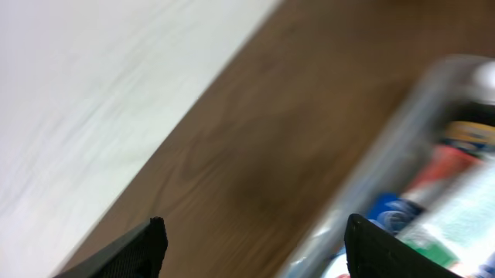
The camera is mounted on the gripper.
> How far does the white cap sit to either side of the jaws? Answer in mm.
It comes to 197 mm to the right.
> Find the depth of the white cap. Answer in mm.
About 209 mm.
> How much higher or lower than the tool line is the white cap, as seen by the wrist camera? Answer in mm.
A correction of 28 mm up.
